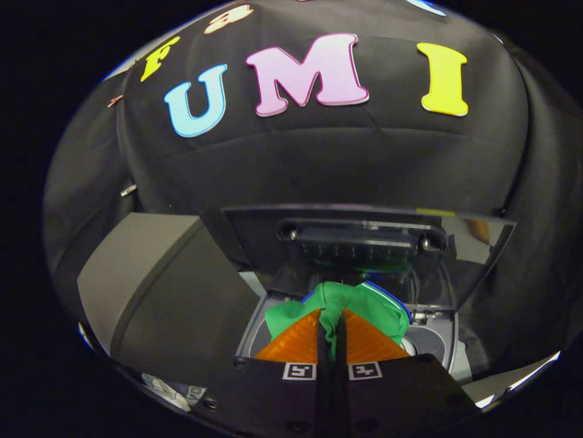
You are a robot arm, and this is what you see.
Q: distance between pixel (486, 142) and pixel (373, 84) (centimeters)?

Around 43.4 cm.

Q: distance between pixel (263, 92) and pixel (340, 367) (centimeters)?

Around 71.3 cm.

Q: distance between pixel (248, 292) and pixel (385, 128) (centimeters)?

Around 61.1 cm.

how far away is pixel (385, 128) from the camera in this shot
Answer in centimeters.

Close to 48.2 cm.

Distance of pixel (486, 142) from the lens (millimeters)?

The depth is 360 mm.

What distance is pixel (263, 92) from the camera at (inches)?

The depth is 20.1 in.

